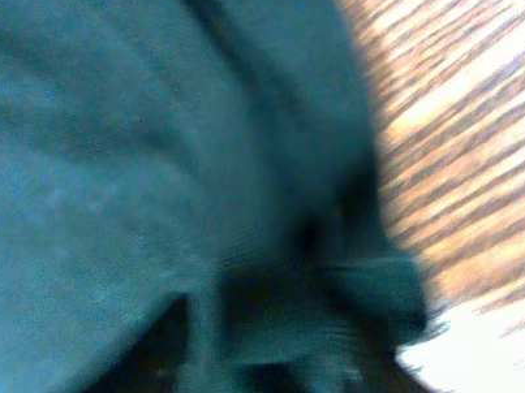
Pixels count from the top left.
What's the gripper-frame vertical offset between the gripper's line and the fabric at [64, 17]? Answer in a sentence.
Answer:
The gripper-frame vertical offset from the gripper line to the fabric at [64, 17] comes out to 2.4 in up.
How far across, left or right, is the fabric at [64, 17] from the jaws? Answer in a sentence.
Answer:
The horizontal offset in the image from the tool tip to the fabric at [64, 17] is 1.8 in left.
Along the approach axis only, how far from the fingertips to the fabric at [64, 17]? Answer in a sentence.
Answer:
Looking down the gripper's axis, the fingertips are behind the fabric at [64, 17] by 1.1 in.
